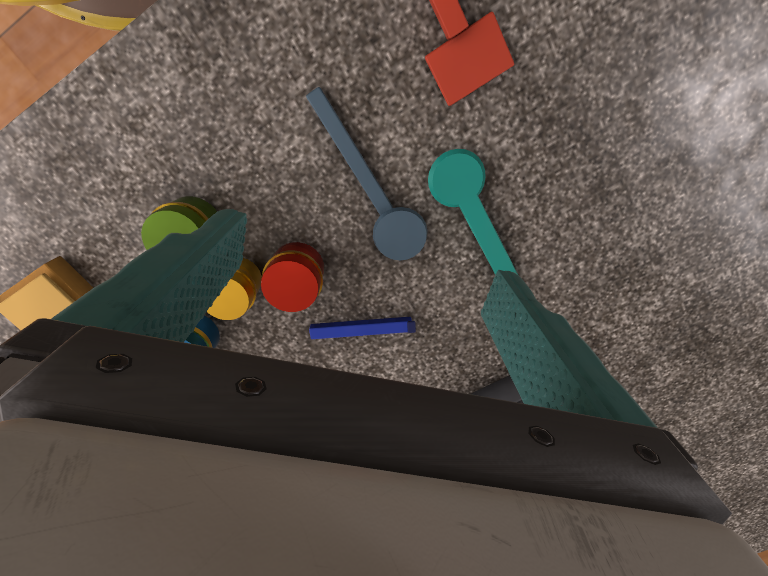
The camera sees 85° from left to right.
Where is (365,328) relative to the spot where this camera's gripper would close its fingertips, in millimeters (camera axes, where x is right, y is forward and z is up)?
(-17, 315, -58)

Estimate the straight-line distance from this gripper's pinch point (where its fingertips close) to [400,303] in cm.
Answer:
31.9

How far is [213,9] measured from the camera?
370 millimetres

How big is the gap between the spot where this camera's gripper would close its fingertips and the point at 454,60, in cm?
29.4

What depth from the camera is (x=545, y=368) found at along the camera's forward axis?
5.16 inches

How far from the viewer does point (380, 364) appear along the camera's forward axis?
0.54 metres

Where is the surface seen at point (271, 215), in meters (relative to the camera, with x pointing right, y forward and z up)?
(-0.122, 0.451, 0.079)

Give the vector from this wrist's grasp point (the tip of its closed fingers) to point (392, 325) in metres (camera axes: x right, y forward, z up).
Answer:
(0.016, 0.314, -0.054)

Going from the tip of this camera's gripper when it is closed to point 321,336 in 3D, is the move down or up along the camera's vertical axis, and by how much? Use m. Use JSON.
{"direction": "down", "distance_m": 0.068}

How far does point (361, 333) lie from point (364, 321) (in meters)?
0.01

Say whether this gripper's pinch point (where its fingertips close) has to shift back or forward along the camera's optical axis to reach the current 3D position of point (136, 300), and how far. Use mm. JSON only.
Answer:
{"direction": "back", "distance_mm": 88}

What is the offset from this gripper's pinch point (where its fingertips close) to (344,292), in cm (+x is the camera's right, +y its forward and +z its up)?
(-4.1, 30.8, -1.5)

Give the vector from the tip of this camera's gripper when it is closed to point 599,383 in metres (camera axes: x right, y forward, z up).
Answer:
(0.065, -0.070, -0.036)

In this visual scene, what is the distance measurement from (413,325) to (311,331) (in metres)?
0.12

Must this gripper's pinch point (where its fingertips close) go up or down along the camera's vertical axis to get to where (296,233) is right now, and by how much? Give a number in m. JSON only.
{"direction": "up", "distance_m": 0.051}

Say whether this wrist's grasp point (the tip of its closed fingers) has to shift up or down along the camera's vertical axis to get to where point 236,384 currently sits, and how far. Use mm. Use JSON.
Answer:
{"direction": "down", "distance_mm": 25}

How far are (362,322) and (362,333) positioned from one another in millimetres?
13

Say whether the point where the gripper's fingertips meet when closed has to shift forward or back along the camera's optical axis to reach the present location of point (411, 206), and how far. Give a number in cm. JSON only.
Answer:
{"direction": "forward", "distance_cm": 26.6}

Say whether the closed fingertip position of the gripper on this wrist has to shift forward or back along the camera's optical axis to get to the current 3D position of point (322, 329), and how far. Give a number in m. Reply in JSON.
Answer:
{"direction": "forward", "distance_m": 0.314}

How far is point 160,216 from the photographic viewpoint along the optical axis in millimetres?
392
